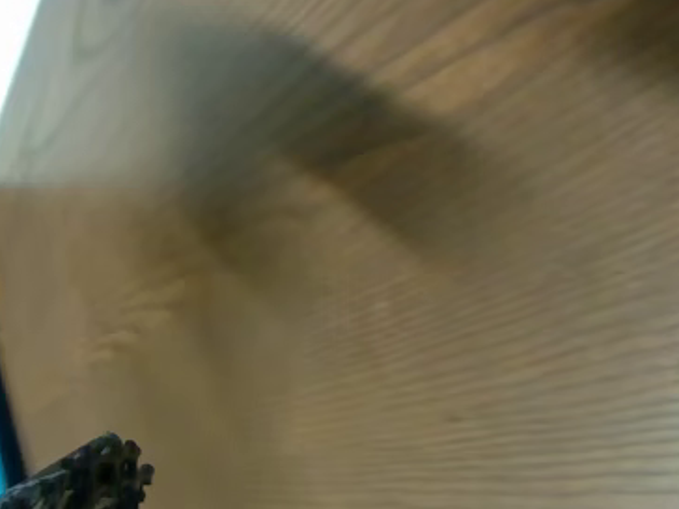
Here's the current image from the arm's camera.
### Could you estimate how far point (575, 416) is from the camera? A rough figure will do.
19cm

### Compared to point (668, 245), how much farther from the lens is point (310, 316)? A rough figure will do.
15cm

### distance from camera to point (443, 194)? A rough figure will do.
23cm

### What is the depth value of point (480, 58)? A rough figure will do.
21cm

### Relative to the camera, is point (83, 206) farther off than point (47, 360)?
No

